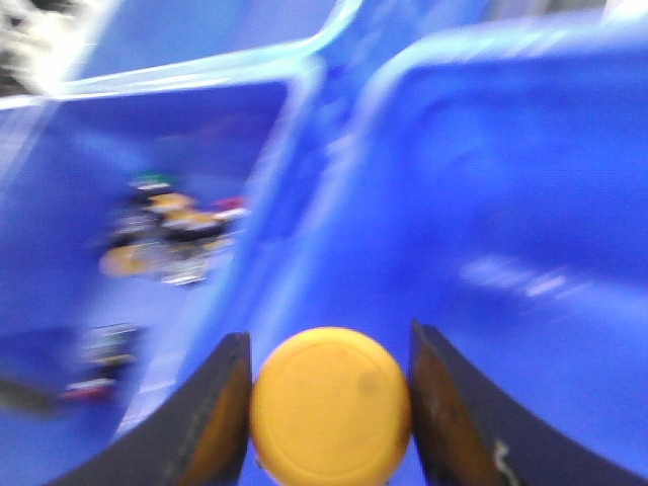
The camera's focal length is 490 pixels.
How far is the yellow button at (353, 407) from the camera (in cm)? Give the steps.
Physical size ≈ 3.3 cm
Edges: (251, 407), (409, 407)
Apparent size = 409 − 251 = 158 px
Depth = focal length × physical size / apparent size = 490 × 3.3 / 158 = 10.2 cm
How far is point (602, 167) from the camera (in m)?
0.258
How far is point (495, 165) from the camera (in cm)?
29.9
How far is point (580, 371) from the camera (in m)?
0.284
